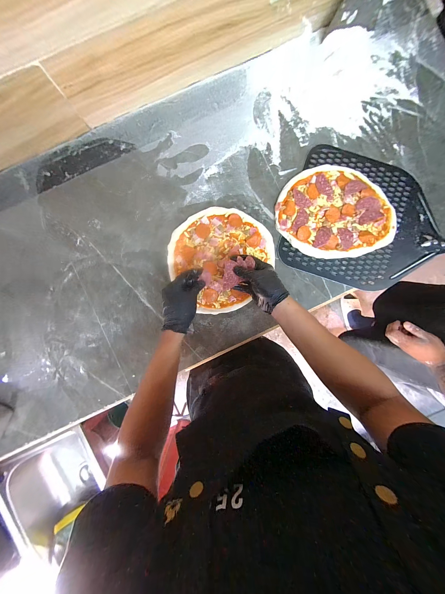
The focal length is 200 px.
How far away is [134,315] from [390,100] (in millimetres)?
927

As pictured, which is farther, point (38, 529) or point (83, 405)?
point (38, 529)

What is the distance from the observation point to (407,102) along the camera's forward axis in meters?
0.564

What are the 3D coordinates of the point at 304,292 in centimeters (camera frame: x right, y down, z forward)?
(22.7, -1.2, 55.7)

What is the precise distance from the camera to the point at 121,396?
54.5 centimetres

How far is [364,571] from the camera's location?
0.874 feet

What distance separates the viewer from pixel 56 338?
54.9 centimetres

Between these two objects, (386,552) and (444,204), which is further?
(444,204)

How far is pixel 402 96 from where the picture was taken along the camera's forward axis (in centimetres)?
56.4

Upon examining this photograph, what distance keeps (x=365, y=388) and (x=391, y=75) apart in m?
0.833

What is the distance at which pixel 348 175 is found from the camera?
1.794 feet

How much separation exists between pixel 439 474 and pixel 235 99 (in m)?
0.863

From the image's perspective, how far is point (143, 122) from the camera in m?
0.557

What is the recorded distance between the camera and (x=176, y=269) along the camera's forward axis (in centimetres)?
53.9

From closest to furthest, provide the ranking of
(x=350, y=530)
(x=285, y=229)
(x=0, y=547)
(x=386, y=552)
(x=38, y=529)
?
1. (x=386, y=552)
2. (x=350, y=530)
3. (x=285, y=229)
4. (x=0, y=547)
5. (x=38, y=529)

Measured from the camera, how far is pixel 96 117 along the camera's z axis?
54.0 centimetres

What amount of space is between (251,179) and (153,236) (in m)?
0.312

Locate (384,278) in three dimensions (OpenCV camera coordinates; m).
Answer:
(0.442, -0.050, 0.553)

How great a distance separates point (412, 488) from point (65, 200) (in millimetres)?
908

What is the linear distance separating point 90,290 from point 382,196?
2.698ft

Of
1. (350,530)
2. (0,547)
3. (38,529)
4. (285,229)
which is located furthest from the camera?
(38,529)

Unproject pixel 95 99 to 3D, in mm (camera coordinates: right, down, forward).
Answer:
(-319, -494, 507)
